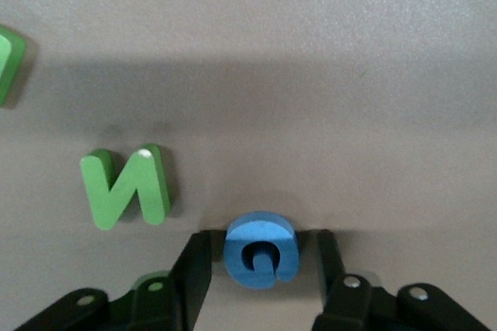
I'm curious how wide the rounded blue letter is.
about 3.0 centimeters
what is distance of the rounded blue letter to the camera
about 15.0 centimeters
